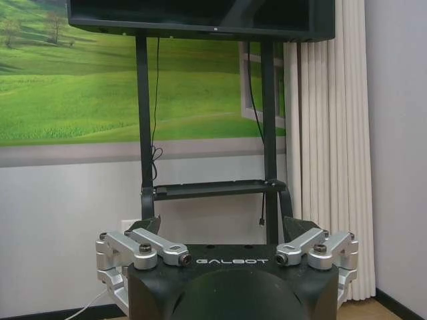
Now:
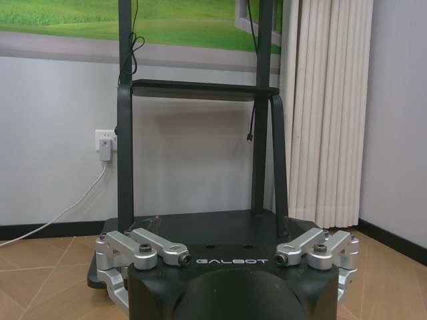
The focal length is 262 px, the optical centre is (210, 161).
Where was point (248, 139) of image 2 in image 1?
[260, 223]
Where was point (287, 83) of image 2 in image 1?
[293, 167]
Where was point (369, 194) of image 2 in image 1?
[383, 265]
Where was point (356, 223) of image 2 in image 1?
[374, 294]
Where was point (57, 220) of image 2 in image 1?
[92, 304]
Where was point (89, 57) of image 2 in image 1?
[114, 158]
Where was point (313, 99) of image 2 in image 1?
[319, 180]
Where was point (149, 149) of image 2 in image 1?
[169, 233]
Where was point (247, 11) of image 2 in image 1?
[251, 102]
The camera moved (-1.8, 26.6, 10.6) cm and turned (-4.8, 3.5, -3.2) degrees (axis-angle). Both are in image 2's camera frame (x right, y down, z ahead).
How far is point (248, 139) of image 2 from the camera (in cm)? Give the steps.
Same point in image 1: (260, 223)
Lens distortion: small
Without the rotation = (260, 223) rotated by (4.8, -3.5, 3.2) degrees = (240, 202)
Shift in y = 202 − 139 = 63 px
Pixels from centre = 202 − 161 = 41 px
Depth = (focal length × move down − pixels from centre × move ahead) ÷ shift = (262 × 26.6 − 41 × 10.6) ÷ 63 = (6969.2 − 434.6) ÷ 63 = 6534.6 ÷ 63 = 103.7 cm
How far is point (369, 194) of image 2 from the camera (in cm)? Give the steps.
Same point in image 1: (383, 265)
Lens distortion: small
Without the rotation = (383, 265) rotated by (4.8, -3.5, 3.2) degrees = (351, 246)
Shift in y = 246 − 194 = 52 px
Pixels from centre = 246 − 161 = 85 px
Depth = (focal length × move down − pixels from centre × move ahead) ÷ shift = (262 × 26.6 − 85 × 10.6) ÷ 52 = (6969.2 − 901) ÷ 52 = 6068.2 ÷ 52 = 116.7 cm
